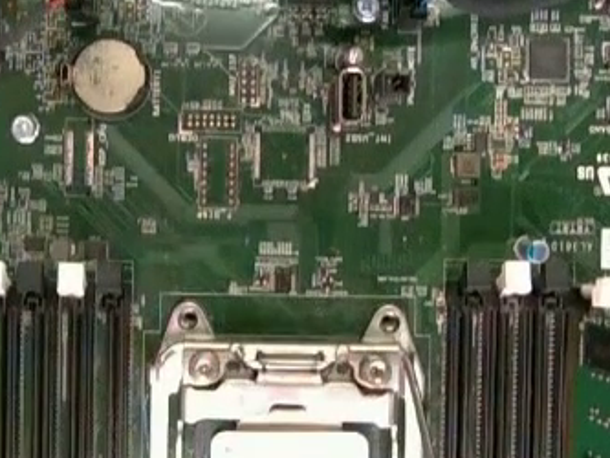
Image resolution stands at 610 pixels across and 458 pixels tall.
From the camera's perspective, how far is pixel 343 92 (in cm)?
19.4

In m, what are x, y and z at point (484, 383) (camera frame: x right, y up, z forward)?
(0.049, -0.042, 0.207)

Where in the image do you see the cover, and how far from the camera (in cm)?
(240,402), 19.6 cm

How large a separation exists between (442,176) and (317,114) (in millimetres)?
39

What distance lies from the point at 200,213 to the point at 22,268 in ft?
0.163

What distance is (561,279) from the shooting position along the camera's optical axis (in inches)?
7.58

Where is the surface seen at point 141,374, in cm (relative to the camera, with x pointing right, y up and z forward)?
(-4.5, -4.0, 19.9)

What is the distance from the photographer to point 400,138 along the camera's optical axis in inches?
8.11

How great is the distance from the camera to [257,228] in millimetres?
202

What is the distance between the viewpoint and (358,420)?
19.9cm

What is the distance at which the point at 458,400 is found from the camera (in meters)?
0.207

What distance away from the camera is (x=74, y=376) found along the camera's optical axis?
19.5 cm

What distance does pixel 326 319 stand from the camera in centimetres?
20.5

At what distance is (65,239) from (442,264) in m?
0.105

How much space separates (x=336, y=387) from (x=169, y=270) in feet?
0.182
